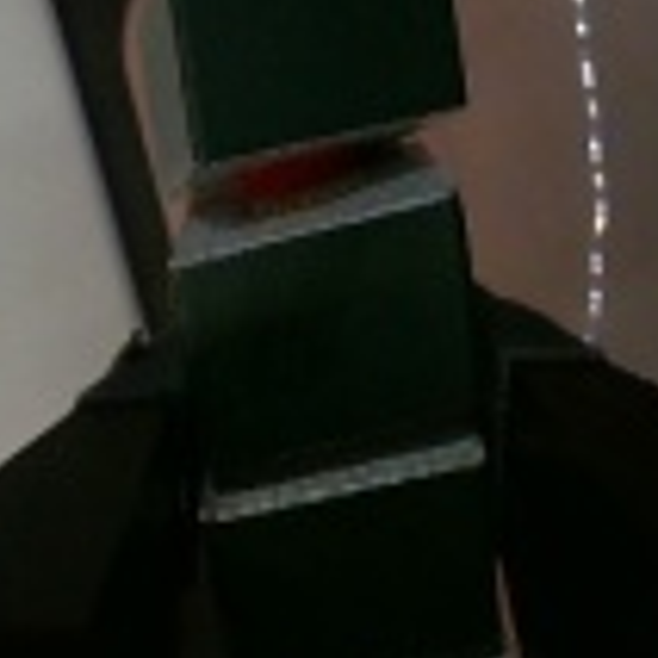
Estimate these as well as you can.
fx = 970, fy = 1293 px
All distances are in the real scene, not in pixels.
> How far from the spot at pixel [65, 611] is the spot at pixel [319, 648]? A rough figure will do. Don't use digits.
four centimetres
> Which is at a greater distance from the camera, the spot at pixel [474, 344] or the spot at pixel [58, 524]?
the spot at pixel [474, 344]
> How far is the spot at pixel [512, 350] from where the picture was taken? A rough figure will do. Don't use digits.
twelve centimetres
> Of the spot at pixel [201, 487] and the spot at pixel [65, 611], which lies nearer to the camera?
the spot at pixel [65, 611]
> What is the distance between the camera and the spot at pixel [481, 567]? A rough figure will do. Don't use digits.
eleven centimetres
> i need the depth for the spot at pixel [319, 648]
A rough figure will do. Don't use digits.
eleven centimetres
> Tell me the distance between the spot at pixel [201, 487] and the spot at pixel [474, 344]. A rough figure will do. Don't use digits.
three centimetres
